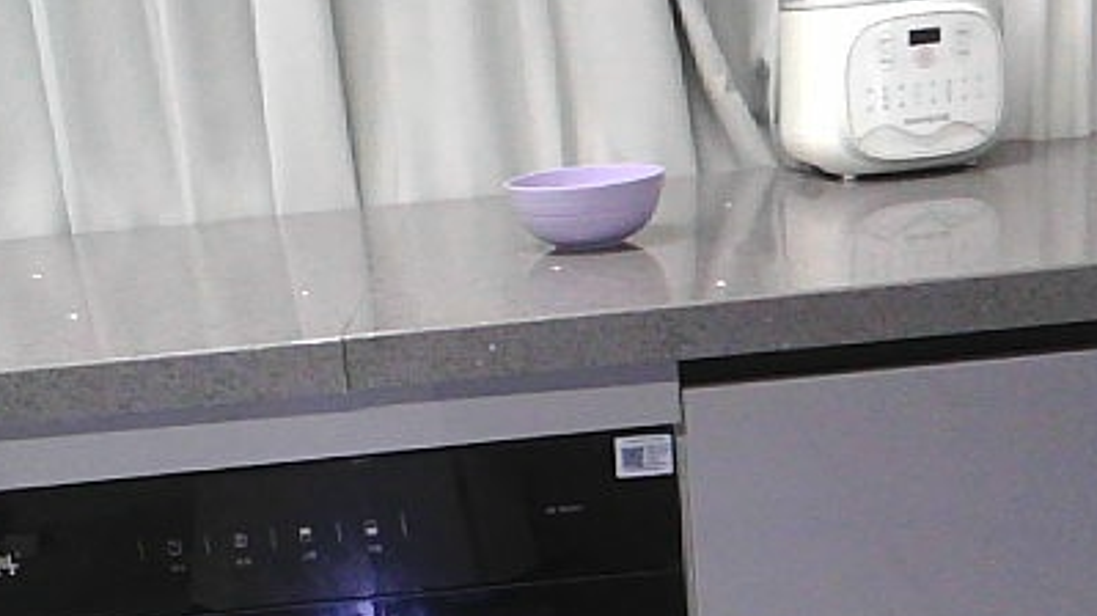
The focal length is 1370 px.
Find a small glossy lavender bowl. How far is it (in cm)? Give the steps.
Pixel: (578, 207)
Edge pixels: (517, 212), (654, 202)
Size in pixels = sqrt((654 - 517)^2 + (212 - 202)^2) = 137 px
Physical size ≈ 11.3 cm
Distance from the camera = focal length * physical size / size in pixels = 1370 * 11.3 / 137 = 113.0 cm
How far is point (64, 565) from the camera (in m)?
0.999
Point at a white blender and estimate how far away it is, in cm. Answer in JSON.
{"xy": [892, 15], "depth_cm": 129.9}
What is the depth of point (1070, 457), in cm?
97.7
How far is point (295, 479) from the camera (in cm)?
98.2
